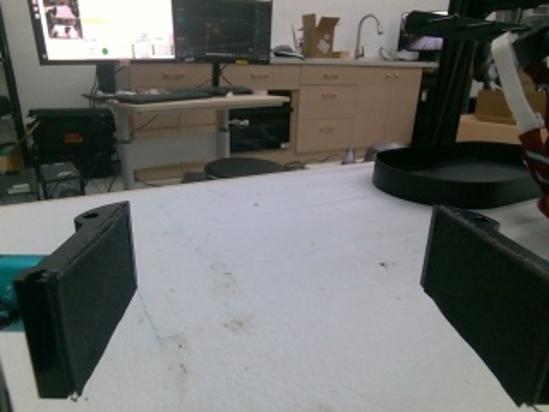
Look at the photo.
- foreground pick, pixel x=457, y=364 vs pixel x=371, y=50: pixel x=457, y=364
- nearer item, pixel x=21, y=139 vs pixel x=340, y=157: pixel x=21, y=139
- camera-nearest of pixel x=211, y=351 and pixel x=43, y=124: pixel x=211, y=351
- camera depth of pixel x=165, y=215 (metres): 0.36
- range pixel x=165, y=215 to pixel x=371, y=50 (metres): 3.38
